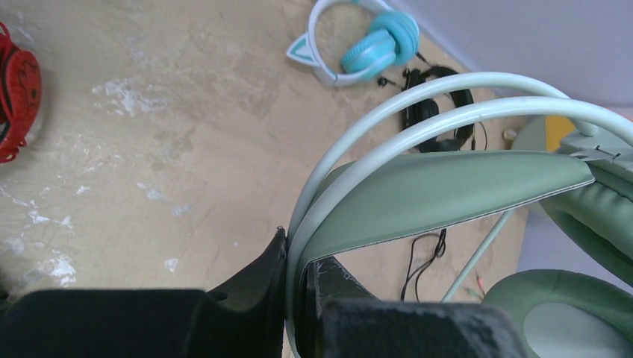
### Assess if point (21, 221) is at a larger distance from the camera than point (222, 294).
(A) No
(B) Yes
B

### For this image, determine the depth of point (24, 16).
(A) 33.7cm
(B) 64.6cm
A

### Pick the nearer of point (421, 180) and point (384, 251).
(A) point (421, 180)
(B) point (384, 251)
A

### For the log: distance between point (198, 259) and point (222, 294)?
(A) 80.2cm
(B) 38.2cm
B

